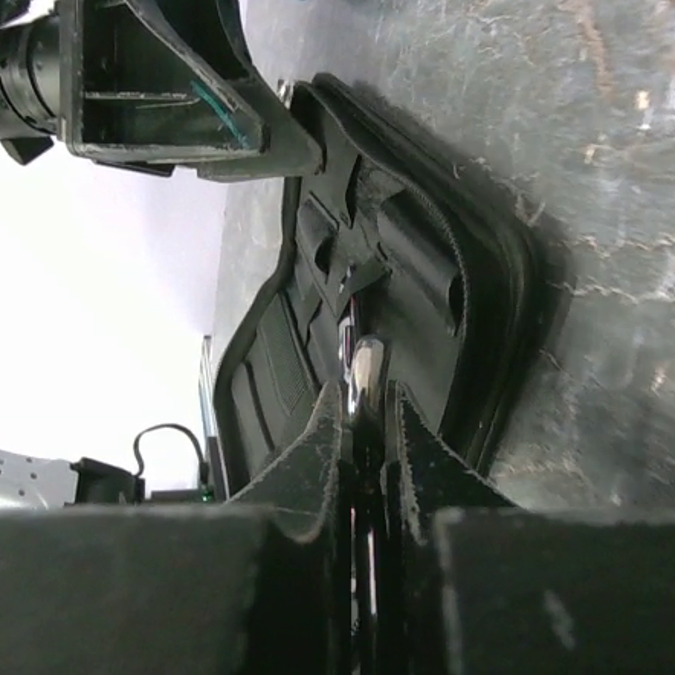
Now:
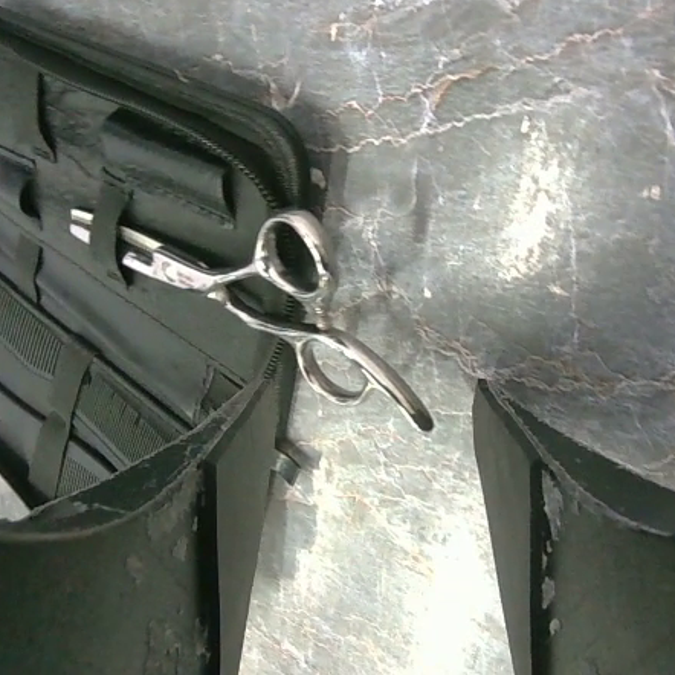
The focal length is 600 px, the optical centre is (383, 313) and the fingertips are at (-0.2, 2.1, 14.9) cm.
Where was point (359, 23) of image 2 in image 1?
[618, 148]
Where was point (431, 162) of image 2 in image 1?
[660, 337]
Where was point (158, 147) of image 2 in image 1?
[414, 235]
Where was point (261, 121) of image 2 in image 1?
[507, 234]
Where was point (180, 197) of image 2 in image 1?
[421, 288]
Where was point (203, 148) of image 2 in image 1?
[450, 247]
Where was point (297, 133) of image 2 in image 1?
[535, 257]
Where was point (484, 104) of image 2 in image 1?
out of view
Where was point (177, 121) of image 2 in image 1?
[438, 215]
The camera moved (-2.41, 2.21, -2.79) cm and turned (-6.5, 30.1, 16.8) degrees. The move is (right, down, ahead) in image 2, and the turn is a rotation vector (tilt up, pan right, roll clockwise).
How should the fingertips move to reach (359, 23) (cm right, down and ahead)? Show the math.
In image 1: (618, 148)
Lens distortion: small
Corrected for the turn = (618, 148) rotated by (6.5, -30.1, -16.8) degrees = (230, 65)
Disparity in x = 230 - 359 = -129 px
Pixels from centre = 230 - 383 = -153 px
Depth = (focal length * move right - pixels from centre * move ahead) / disparity = (600 * (-2.41) - (-153) * (-2.79)) / (-129) = (-1446 - 426.87) / (-129) = -1872.87 / (-129) = 14.5 cm
Right of the camera = (x - centre x) * depth / focal length = (359 - 383) * 14.5 / 600 = -0.6 cm
Down from the camera = (y - centre y) * depth / focal length = (23 - 313) * 14.5 / 600 = -7.0 cm
From the fingertips = (right, down, depth) - fingertips = (-0.6, -7.0, 14.5) - (-0.2, 2.1, 14.9) = (-0.4, -9.1, -0.4) cm
Between the fingers? no
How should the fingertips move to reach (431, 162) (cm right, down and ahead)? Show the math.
In image 1: (660, 337)
Lens distortion: small
Corrected for the turn = (660, 337) rotated by (6.5, -30.1, -16.8) degrees = (318, 239)
Disparity in x = 318 - 431 = -113 px
Pixels from centre = 318 - 383 = -65 px
Depth = (focal length * move right - pixels from centre * move ahead) / disparity = (600 * (-2.41) - (-65) * (-2.79)) / (-113) = (-1446 - 181.35) / (-113) = -1627.35 / (-113) = 14.4 cm
Right of the camera = (x - centre x) * depth / focal length = (431 - 383) * 14.4 / 600 = 1.2 cm
Down from the camera = (y - centre y) * depth / focal length = (162 - 313) * 14.4 / 600 = -3.6 cm
From the fingertips = (right, down, depth) - fingertips = (1.2, -3.6, 14.4) - (-0.2, 2.1, 14.9) = (1.4, -5.7, -0.5) cm
Between the fingers? no
